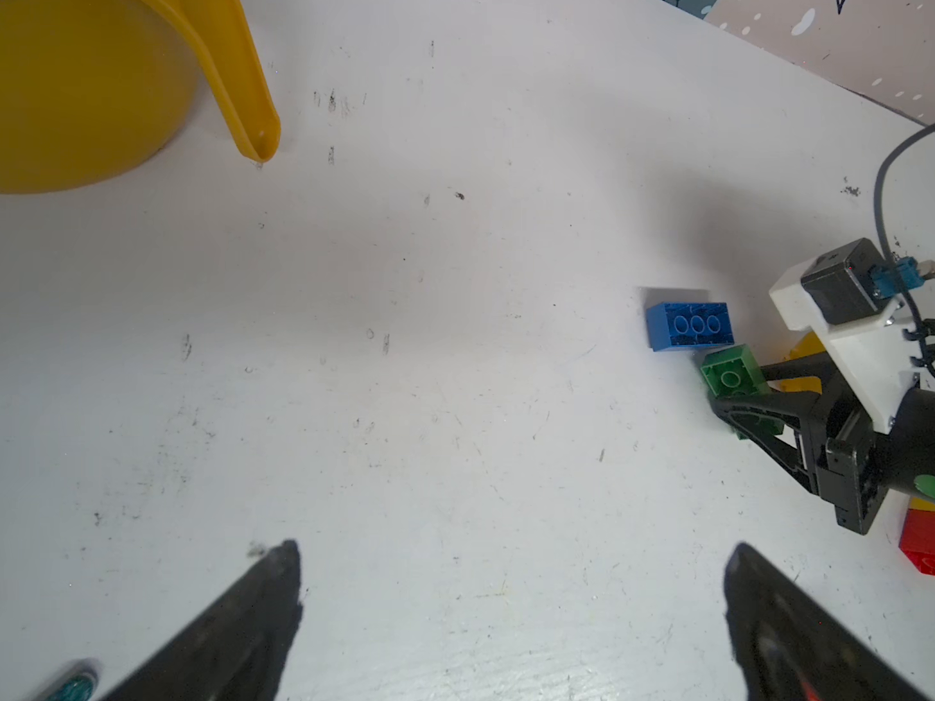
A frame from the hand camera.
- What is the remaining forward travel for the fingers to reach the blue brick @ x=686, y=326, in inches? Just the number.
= 8.7
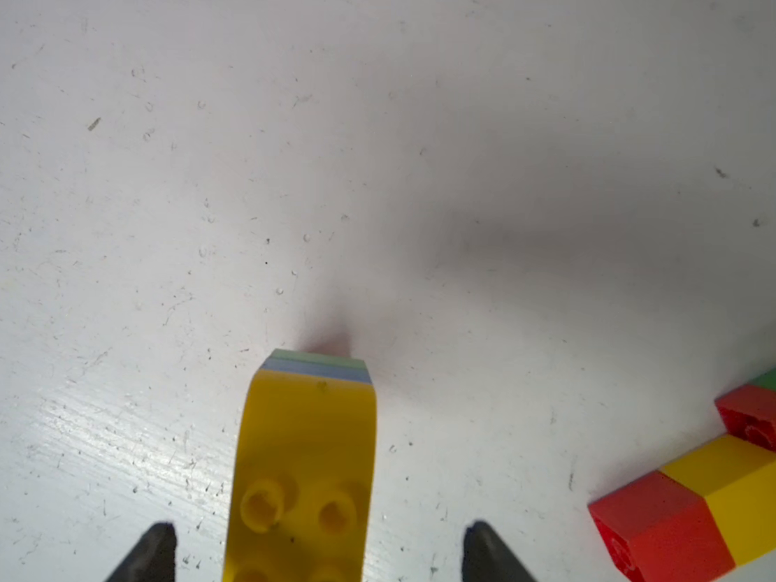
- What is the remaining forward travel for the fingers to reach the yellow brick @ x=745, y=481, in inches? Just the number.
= 3.4
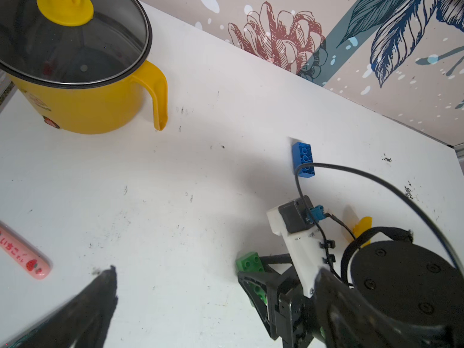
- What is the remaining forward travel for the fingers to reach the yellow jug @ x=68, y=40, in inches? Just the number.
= 6.9
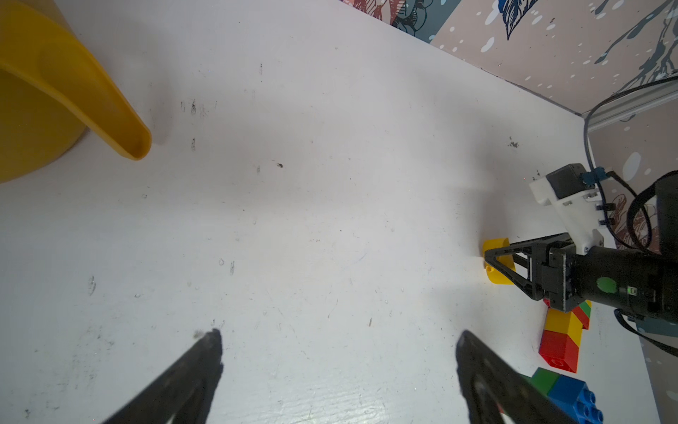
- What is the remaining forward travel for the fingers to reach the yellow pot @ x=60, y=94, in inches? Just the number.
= 2.5
